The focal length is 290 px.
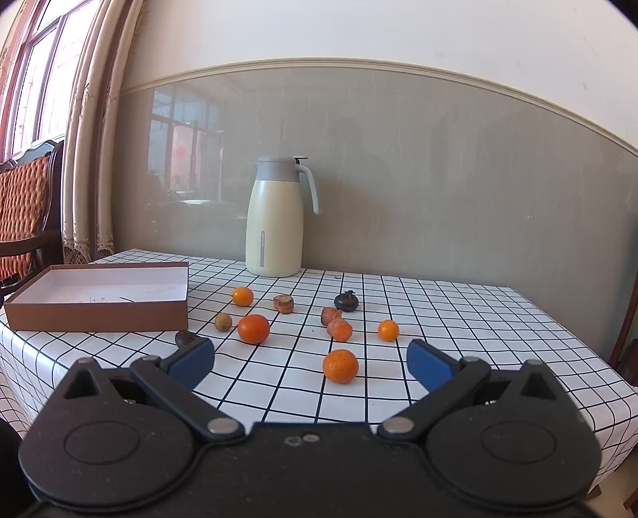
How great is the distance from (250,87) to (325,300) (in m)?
0.620

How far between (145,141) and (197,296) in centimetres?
61.6

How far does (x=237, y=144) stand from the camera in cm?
75.2

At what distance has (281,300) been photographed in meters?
0.494

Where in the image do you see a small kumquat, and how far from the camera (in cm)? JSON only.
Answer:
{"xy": [388, 330], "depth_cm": 41.7}

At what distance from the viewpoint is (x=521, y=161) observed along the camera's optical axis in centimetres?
64.3

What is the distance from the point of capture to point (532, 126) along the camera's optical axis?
0.610 m

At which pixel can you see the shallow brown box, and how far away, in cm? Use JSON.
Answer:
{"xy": [100, 315], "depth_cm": 34.7}

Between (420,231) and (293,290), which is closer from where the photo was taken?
(293,290)

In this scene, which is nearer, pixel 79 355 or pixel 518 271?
pixel 79 355

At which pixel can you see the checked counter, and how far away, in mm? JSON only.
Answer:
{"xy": [439, 319], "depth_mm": 507}

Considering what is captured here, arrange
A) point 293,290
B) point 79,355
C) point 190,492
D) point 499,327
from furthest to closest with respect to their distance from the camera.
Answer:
1. point 293,290
2. point 499,327
3. point 79,355
4. point 190,492

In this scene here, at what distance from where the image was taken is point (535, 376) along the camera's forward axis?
7.0cm

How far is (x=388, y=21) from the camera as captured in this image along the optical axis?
60.7 cm

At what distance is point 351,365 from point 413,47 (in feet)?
2.702

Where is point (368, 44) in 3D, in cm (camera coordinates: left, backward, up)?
(-15.5, -63.7, 62.5)

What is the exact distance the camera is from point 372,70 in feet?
2.137

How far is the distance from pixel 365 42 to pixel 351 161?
0.368 meters

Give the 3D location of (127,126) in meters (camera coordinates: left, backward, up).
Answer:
(0.631, -0.778, 0.491)

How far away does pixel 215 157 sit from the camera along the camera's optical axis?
768mm
